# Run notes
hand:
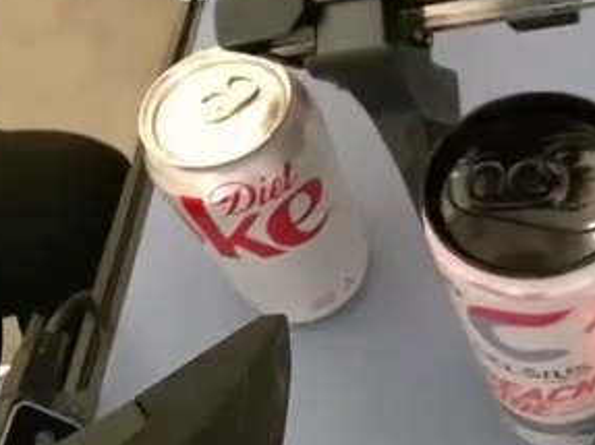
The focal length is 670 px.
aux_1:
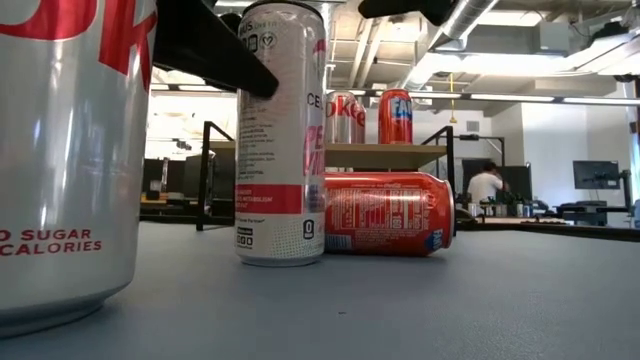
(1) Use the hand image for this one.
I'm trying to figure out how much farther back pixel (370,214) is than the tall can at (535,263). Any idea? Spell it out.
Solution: twenty centimetres
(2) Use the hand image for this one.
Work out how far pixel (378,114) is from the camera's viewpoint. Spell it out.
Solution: twenty centimetres
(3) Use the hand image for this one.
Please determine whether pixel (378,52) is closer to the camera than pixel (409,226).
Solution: yes
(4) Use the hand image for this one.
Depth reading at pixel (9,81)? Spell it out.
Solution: one hundred eighty-three centimetres
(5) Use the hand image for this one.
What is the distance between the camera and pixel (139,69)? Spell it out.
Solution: one hundred seventy-three centimetres
